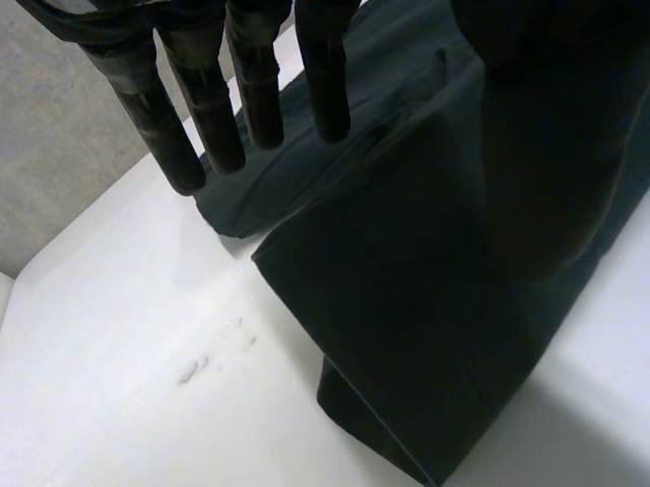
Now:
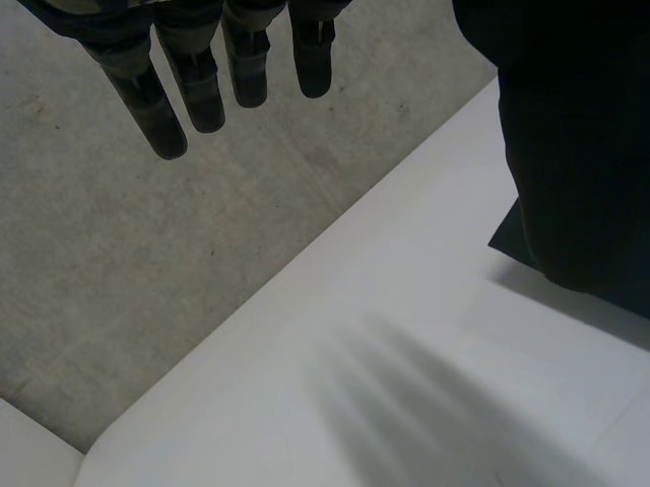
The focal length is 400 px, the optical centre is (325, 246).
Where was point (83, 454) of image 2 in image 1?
[13, 279]
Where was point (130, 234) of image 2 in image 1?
[26, 69]
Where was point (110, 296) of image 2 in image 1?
[14, 133]
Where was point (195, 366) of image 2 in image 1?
[111, 199]
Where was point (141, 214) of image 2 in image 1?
[35, 47]
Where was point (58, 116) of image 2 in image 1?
out of view
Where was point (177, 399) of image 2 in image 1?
[96, 223]
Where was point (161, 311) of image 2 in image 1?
[72, 151]
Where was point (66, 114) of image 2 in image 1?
out of view
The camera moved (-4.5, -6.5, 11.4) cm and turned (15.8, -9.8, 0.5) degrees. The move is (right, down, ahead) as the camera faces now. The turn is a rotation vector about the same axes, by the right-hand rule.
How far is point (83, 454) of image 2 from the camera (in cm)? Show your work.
Match in image 1: (13, 279)
Lens distortion: small
With the camera's turn undone = (13, 279) rotated by (-15.8, 9.8, -0.5) degrees = (97, 388)
Disparity in y = 388 - 454 = -66 px
Pixels from centre = 388 - 246 = 142 px
Depth = (focal length * move down - pixels from centre * move ahead) / disparity = (400 * (-6.5) - 142 * 11.4) / (-66) = (-2600 - 1618.8) / (-66) = -4218.8 / (-66) = 63.9 cm
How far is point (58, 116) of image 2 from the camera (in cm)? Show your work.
Match in image 1: out of view, so can't triangulate
Estimated depth ≈ 54.8 cm
